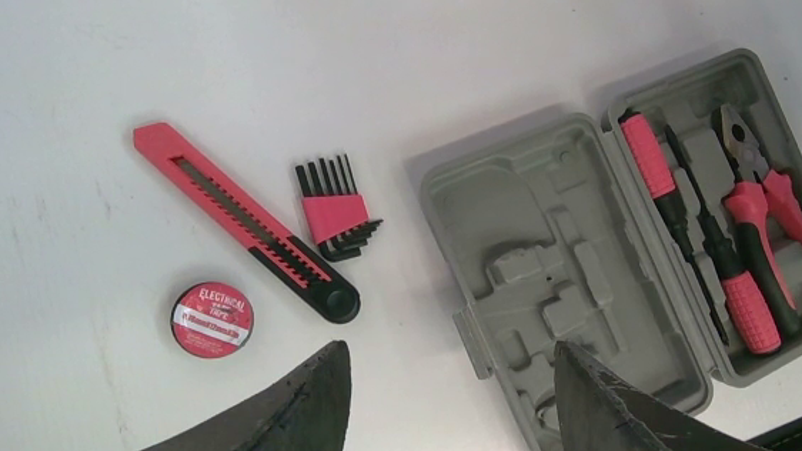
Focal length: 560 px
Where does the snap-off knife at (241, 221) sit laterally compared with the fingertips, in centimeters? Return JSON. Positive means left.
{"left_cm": 11.9}
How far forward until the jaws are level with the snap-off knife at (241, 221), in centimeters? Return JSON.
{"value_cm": 14.7}
